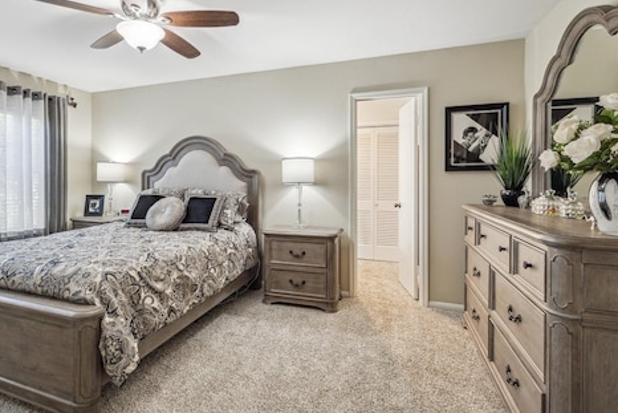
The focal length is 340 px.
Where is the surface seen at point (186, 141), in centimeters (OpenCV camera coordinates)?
(-151, -80, 396)

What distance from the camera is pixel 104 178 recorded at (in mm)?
4062

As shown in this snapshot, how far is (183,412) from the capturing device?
1772mm

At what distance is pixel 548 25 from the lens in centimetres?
274

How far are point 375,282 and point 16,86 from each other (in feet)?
15.4

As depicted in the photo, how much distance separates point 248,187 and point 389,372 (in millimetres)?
2289

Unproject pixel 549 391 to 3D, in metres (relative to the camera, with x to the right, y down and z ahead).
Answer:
(0.92, 0.71, 1.51)

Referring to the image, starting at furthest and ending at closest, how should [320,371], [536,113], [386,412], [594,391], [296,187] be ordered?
[296,187] → [536,113] → [320,371] → [386,412] → [594,391]

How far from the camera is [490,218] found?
223cm

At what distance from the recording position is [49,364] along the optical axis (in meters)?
1.61

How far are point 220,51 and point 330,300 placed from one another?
2575 millimetres

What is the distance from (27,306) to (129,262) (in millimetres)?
532

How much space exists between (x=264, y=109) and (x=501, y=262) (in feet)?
8.95

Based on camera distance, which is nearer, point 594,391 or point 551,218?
point 594,391

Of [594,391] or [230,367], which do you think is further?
[230,367]

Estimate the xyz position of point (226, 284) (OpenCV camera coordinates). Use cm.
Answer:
(-77, 70, 306)

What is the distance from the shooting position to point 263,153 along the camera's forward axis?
383 cm

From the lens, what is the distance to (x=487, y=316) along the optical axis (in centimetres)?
235

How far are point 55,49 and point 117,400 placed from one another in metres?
3.10

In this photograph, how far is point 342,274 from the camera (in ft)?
12.0

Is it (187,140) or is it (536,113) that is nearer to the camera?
(536,113)

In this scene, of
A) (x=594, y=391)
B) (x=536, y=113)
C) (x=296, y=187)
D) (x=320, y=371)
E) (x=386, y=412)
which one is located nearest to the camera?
(x=594, y=391)

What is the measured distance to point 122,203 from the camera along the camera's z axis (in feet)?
14.3
